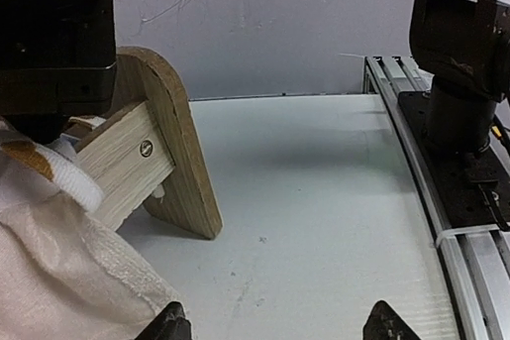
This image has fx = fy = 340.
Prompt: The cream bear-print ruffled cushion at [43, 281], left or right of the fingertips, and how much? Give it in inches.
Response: left: 4.1 in

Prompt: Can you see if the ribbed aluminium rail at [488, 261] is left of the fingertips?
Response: no

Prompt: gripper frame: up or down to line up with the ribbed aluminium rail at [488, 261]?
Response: down

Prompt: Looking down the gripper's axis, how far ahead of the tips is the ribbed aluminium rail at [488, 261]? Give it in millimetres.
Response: roughly 81 mm

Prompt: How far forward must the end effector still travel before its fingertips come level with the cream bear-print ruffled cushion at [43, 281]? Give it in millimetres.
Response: roughly 17 mm

